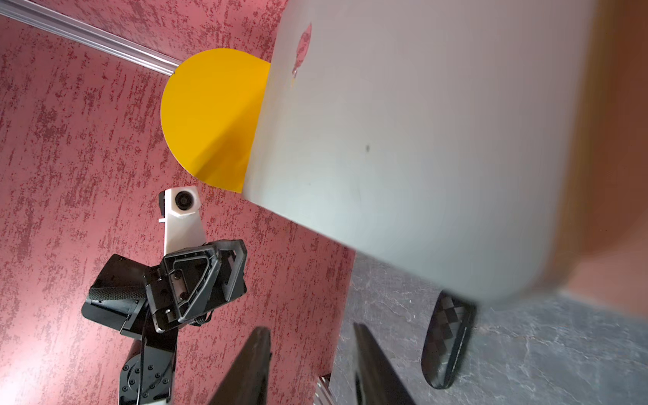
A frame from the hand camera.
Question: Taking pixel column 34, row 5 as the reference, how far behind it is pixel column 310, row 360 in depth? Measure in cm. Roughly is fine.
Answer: 35

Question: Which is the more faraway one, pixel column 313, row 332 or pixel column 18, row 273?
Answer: pixel column 313, row 332

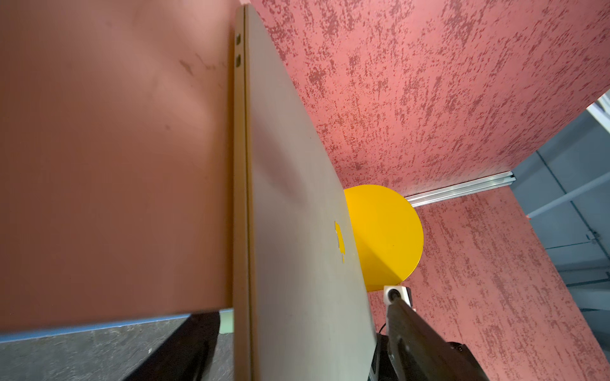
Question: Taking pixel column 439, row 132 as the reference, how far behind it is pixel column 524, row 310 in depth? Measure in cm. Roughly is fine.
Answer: 17

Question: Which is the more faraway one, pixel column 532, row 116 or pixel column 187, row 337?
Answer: pixel column 532, row 116

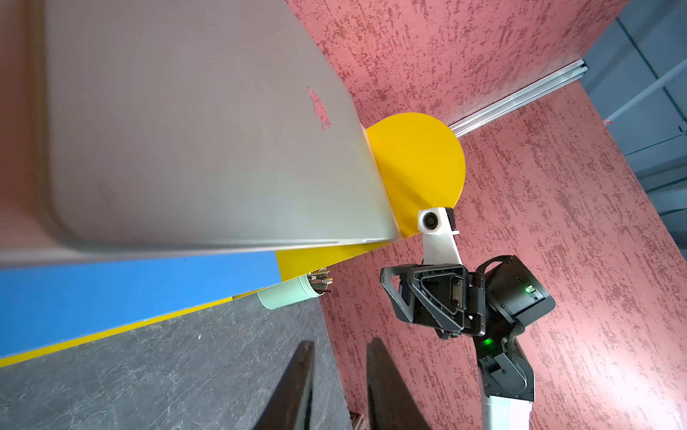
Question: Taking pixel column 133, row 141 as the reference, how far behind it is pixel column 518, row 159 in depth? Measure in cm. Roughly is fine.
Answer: 65

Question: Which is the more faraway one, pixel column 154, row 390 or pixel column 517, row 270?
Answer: pixel column 154, row 390

